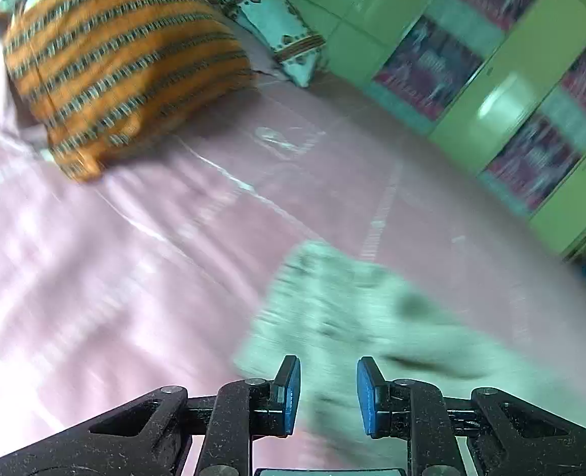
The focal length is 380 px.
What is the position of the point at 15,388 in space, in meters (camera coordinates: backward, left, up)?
(-0.128, 0.129, -0.063)

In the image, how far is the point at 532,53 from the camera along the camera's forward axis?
4.878ft

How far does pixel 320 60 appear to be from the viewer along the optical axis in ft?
2.950

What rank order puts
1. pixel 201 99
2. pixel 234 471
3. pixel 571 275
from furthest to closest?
pixel 571 275
pixel 201 99
pixel 234 471

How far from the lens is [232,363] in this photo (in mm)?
206

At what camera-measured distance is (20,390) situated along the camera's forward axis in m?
0.129

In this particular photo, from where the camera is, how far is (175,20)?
0.337m

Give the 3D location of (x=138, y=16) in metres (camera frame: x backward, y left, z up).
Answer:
(-0.292, 0.149, 0.210)

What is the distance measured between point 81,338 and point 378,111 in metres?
1.157

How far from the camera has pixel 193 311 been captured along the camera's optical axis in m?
0.223

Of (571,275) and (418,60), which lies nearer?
(571,275)

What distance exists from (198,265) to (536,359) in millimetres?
458

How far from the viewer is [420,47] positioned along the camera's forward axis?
5.456ft

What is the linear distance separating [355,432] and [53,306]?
18.5cm

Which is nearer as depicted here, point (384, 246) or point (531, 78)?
point (384, 246)

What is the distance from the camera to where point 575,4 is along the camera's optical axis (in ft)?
4.159

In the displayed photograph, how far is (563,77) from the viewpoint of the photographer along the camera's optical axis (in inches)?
58.07

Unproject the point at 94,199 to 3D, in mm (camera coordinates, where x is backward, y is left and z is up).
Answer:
(-255, 147, 31)

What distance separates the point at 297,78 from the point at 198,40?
0.481 metres

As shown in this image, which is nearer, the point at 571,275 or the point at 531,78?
the point at 571,275

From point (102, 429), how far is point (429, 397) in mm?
83

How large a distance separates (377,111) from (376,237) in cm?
81.8

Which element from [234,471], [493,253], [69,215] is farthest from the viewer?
[493,253]
